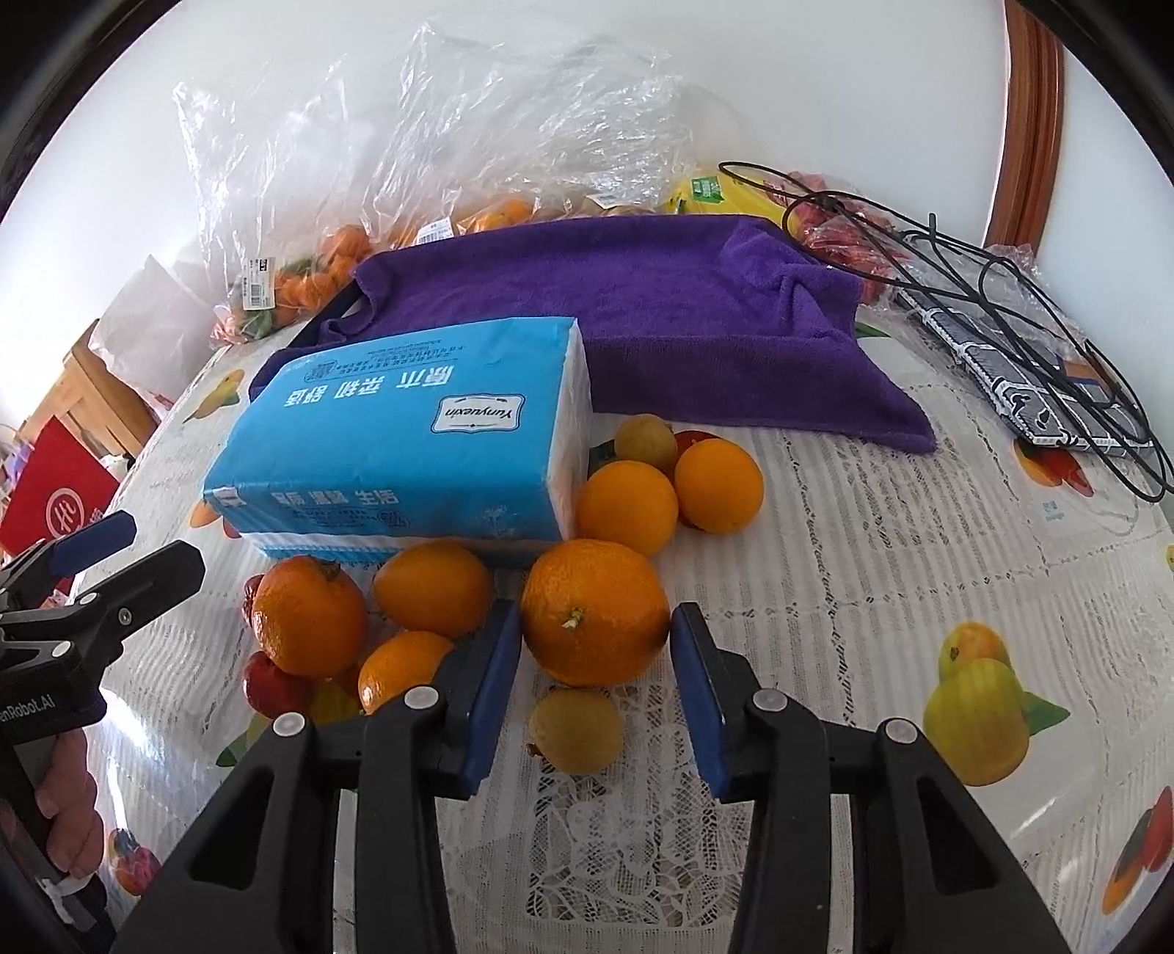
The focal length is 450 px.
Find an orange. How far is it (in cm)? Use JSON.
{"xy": [593, 597], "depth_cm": 11.3}
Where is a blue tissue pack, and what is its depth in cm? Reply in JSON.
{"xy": [373, 448], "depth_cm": 12.9}
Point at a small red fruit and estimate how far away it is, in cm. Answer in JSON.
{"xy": [271, 690], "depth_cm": 11.8}
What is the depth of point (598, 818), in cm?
10.6
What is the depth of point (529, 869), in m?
0.096
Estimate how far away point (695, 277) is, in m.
0.296
